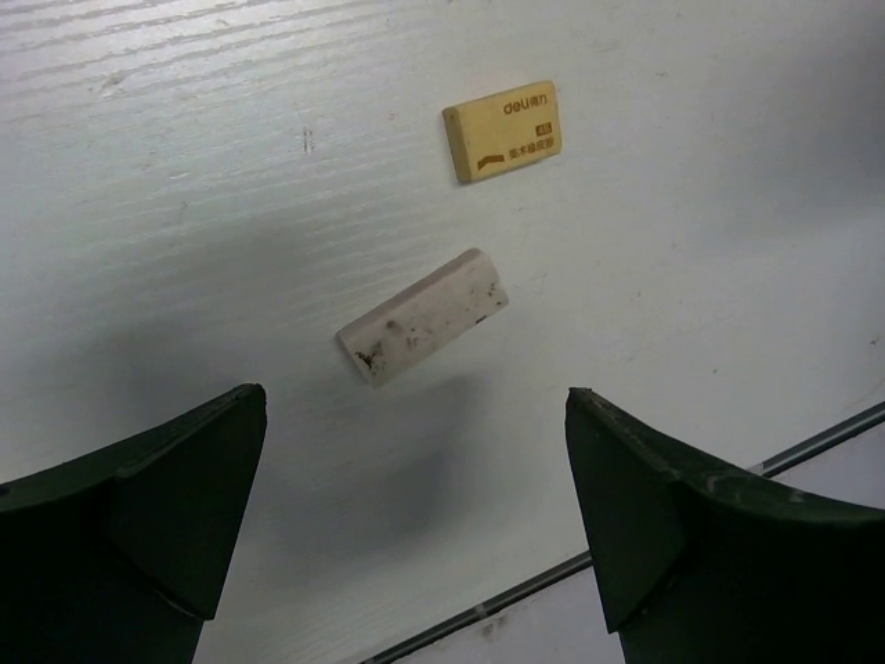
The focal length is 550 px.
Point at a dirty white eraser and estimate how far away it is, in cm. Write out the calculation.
Pixel: (462, 293)
Edges: (354, 361), (496, 273)
Size in pixels = √((496 − 354)² + (361 − 273)²) = 167 px
Actual size ≈ 5.3 cm
Distance from the camera = focal length × actual size ÷ size in pixels = 550 × 5.3 ÷ 167 = 17.5 cm
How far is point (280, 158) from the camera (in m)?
0.153
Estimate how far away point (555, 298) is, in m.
0.201
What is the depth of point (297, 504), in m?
0.190
